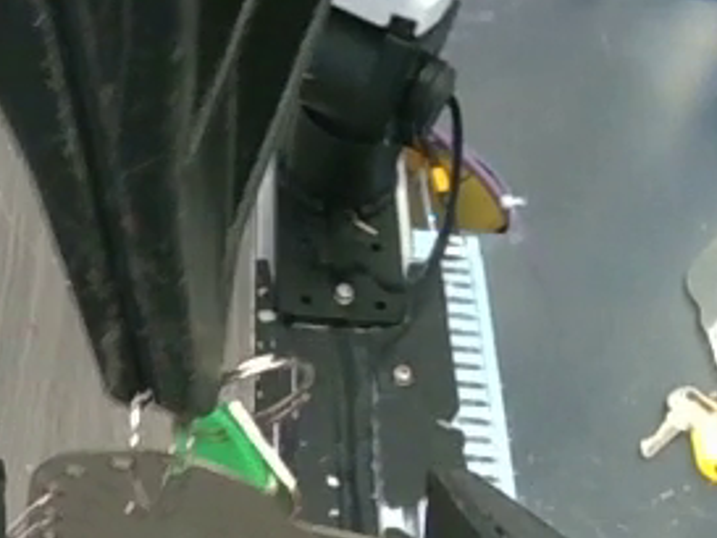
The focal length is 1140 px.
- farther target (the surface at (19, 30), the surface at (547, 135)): the surface at (547, 135)
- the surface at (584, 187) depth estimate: 71.1 centimeters
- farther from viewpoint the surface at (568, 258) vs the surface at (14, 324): the surface at (568, 258)
